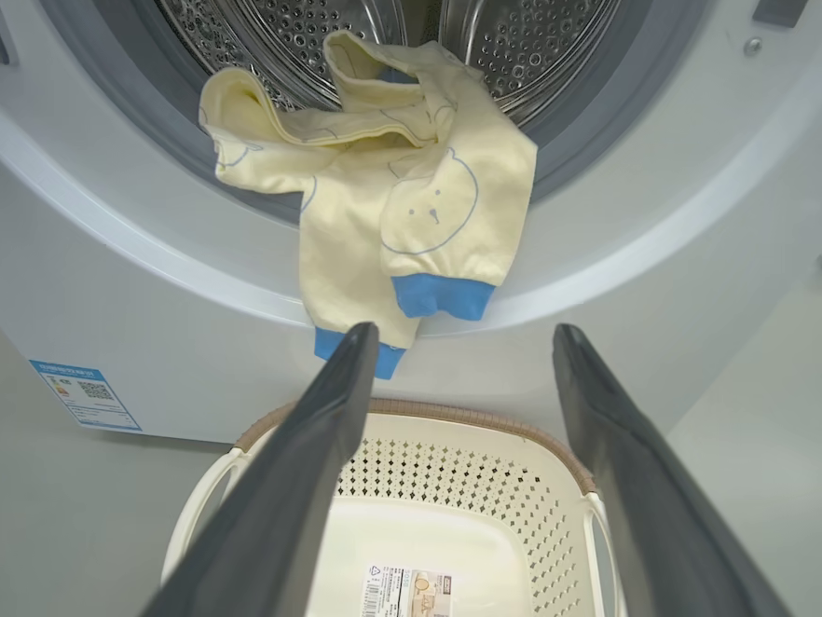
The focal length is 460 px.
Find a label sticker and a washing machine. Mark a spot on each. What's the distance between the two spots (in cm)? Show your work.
Label sticker: at (408, 592), depth ≈ 41.2 cm
Washing machine: at (719, 75), depth ≈ 24.6 cm
Difference across the image ≈ 44.2 cm
Depth difference = 41.2 - 24.6 = 16.6 cm
Straight-line distance = √(difference across the image² + depth difference²) = √(44.2² + 16.6²) = 47.2 cm
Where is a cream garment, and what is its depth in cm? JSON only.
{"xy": [408, 166], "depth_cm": 33.3}
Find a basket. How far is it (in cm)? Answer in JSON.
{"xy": [466, 503], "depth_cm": 46.3}
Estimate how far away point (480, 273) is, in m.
0.31
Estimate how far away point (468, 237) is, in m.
0.30
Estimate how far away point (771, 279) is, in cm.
31.3
